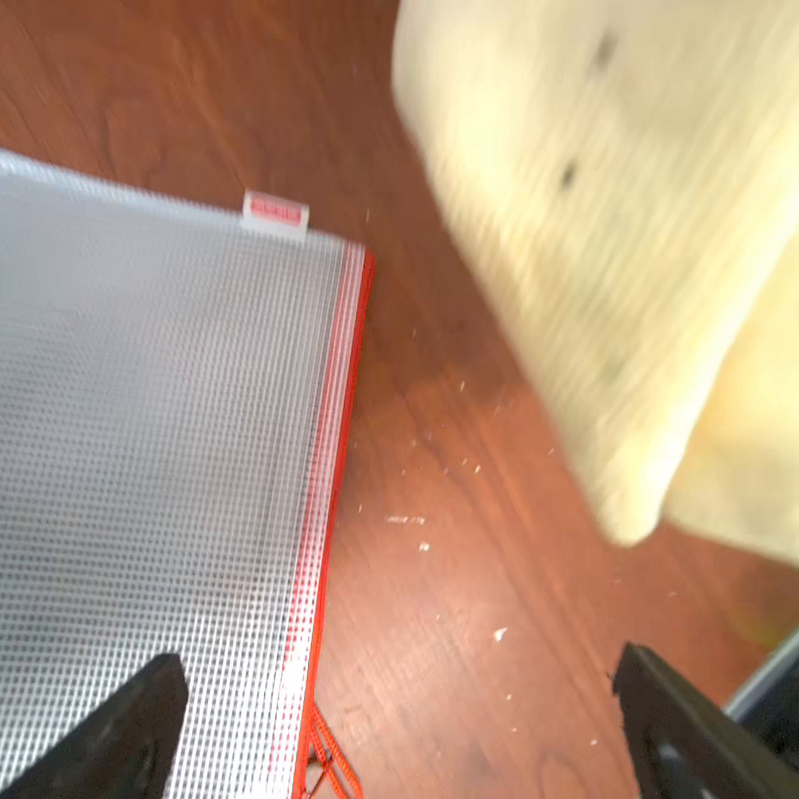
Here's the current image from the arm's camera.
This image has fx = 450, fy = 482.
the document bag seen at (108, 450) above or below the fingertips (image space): above
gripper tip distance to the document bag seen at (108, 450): 6.2 inches
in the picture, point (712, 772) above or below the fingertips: below
